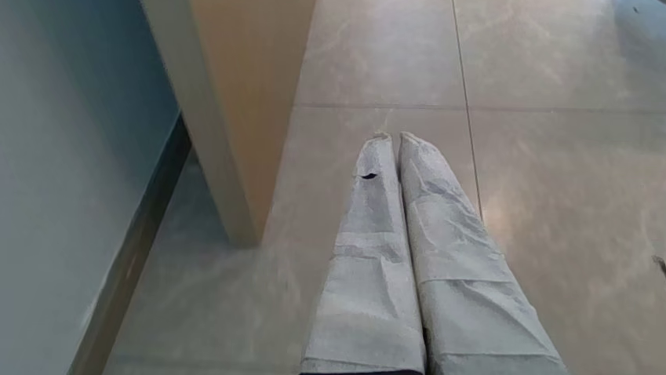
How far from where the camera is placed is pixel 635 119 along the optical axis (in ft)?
3.589

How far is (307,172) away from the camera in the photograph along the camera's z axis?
1042 millimetres

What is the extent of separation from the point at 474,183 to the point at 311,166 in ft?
1.074

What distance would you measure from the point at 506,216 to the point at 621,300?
232 millimetres

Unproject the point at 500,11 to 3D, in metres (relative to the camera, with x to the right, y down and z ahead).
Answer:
(0.474, -0.497, 1.419)

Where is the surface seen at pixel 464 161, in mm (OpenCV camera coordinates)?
(267, -54, 1036)

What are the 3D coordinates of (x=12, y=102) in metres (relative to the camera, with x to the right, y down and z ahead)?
(-0.367, -0.098, 0.597)

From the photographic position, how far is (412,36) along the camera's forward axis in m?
1.354

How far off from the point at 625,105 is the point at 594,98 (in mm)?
68

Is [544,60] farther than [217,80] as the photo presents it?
Yes

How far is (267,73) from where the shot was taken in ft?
3.042

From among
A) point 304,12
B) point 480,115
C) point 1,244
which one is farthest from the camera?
point 304,12

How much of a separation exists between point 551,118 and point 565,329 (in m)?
0.508

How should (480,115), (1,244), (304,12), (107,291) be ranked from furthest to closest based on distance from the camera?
1. (304,12)
2. (480,115)
3. (107,291)
4. (1,244)

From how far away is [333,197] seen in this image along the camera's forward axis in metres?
0.991

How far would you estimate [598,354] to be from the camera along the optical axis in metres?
0.760

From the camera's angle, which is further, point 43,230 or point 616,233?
point 616,233

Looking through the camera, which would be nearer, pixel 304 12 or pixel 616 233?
pixel 616 233

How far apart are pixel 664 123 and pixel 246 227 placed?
35.93 inches

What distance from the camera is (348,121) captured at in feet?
3.736

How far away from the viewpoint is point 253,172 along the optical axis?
856 mm

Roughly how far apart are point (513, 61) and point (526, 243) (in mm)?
557

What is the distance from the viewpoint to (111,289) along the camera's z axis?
32.20 inches
